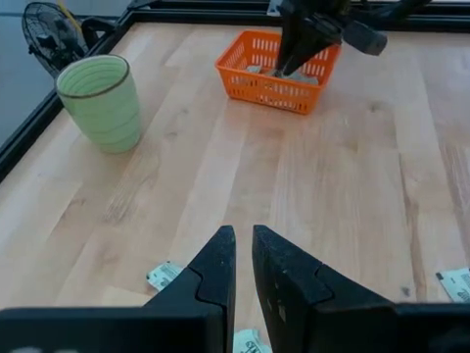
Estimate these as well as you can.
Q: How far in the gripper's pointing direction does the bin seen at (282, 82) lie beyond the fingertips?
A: 32.3 centimetres
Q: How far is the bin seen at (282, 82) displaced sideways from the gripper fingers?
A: right: 7.9 centimetres
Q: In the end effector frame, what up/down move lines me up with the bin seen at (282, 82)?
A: up: 3.4 centimetres
